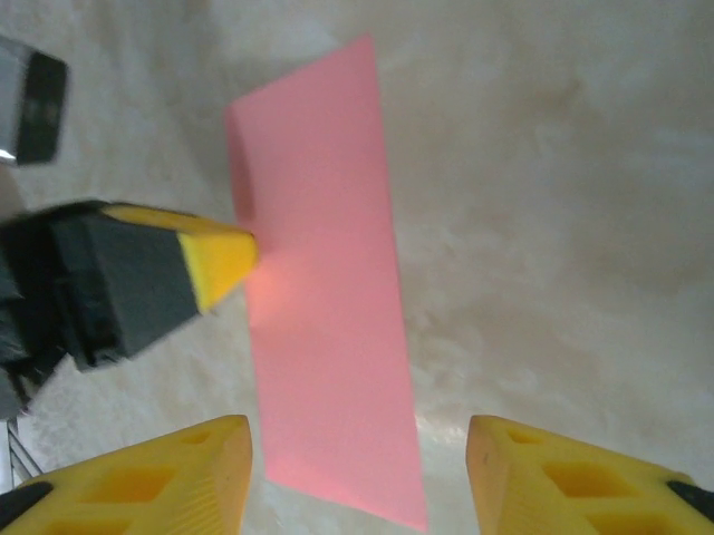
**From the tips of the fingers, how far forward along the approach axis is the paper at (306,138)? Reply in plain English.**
Depth-wise, along the approach, the paper at (306,138) lies in front of the fingers by 0.132 metres.

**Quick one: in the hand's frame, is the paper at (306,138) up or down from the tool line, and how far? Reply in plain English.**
The TCP, moving up or down in the tool frame to center on the paper at (306,138), needs to go 0.041 metres up.

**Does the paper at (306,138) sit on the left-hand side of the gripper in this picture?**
Yes

